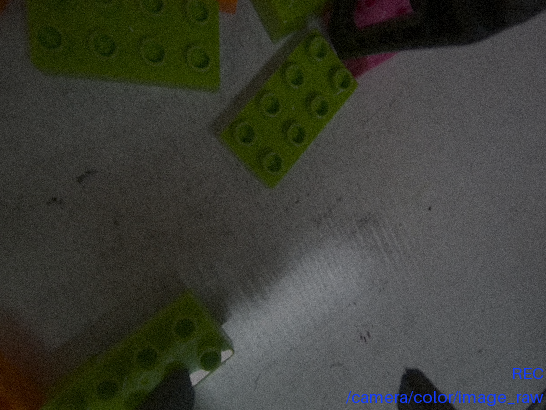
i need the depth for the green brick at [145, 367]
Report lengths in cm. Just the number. 11.2
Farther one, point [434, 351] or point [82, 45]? point [434, 351]
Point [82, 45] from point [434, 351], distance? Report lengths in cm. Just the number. 22.5
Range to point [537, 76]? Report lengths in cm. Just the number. 17.6
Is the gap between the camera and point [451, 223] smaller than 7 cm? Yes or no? No.
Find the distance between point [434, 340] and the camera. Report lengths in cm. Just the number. 17.2
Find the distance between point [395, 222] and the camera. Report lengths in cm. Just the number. 15.8
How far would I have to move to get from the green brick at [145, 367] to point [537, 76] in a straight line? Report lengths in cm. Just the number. 26.1
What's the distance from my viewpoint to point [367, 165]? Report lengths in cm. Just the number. 15.2
